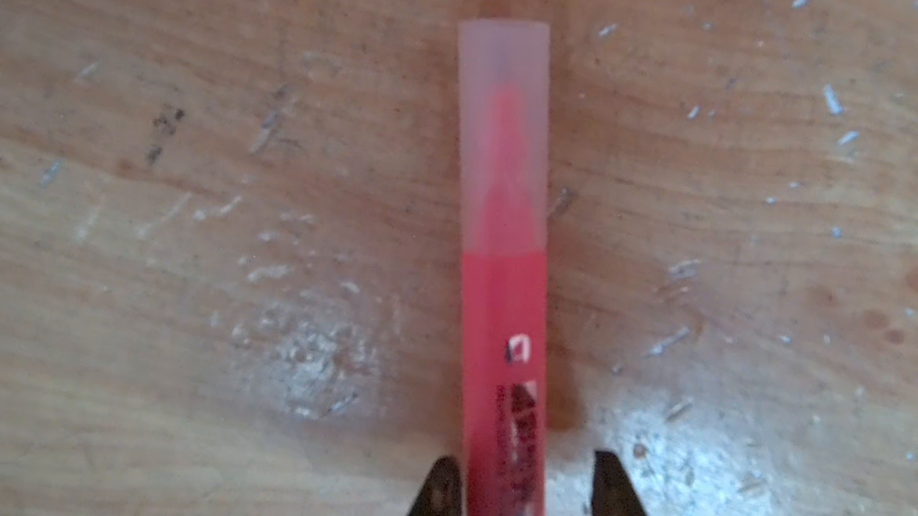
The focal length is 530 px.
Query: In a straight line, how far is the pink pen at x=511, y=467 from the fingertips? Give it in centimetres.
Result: 0.8 centimetres.
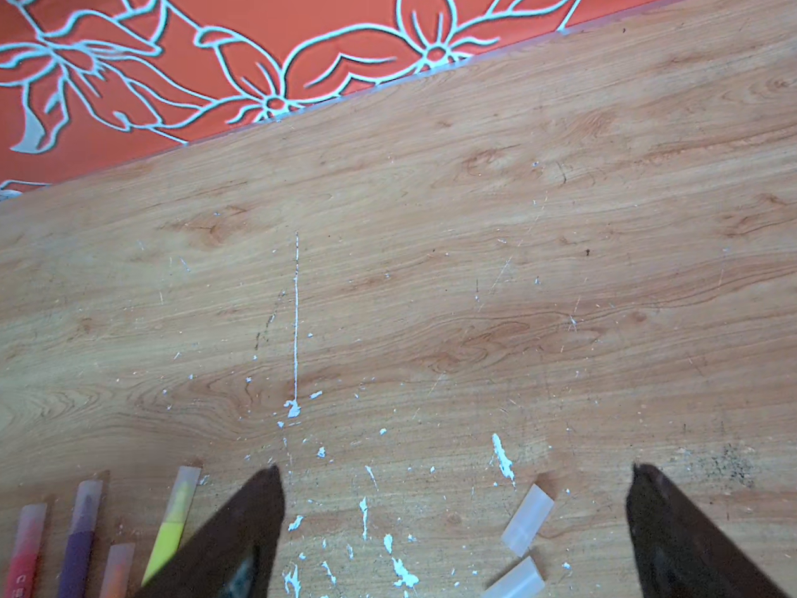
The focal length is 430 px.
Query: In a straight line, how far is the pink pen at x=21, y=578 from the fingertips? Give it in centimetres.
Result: 44.9 centimetres.
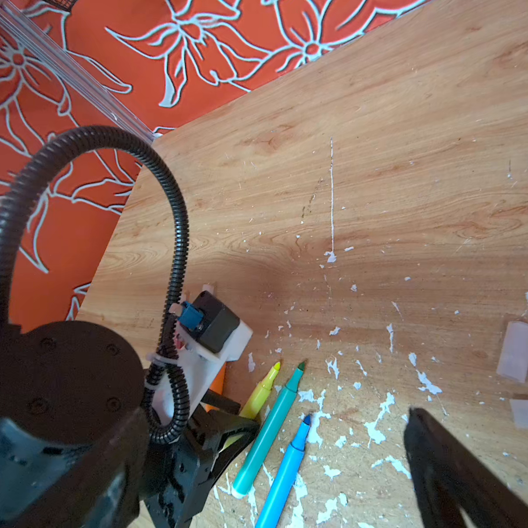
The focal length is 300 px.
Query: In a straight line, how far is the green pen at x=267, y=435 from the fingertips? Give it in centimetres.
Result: 20.7 centimetres.
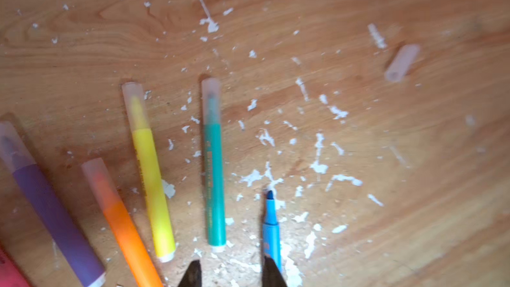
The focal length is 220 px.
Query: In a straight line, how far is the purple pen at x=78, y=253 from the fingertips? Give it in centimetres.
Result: 12.6 centimetres.
